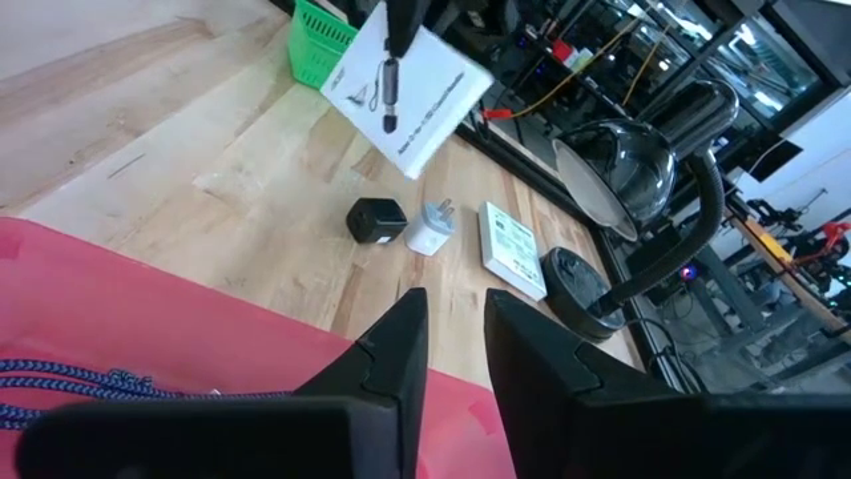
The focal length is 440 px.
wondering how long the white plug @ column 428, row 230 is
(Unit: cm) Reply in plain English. Along its longest axis, the white plug @ column 428, row 230 measures 5.9 centimetres.
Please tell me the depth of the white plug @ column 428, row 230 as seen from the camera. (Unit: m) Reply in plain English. Measured from the camera, the white plug @ column 428, row 230 is 0.403 metres away.
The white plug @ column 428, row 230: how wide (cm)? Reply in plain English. The physical width of the white plug @ column 428, row 230 comes out to 3.6 centimetres.
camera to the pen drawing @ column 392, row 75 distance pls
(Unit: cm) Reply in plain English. In this image, the depth of the pen drawing @ column 392, row 75 is roughly 31.1 centimetres.
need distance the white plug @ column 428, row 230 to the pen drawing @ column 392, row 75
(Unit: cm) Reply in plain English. The Euclidean distance from the white plug @ column 428, row 230 to the pen drawing @ column 392, row 75 measures 14.6 centimetres.
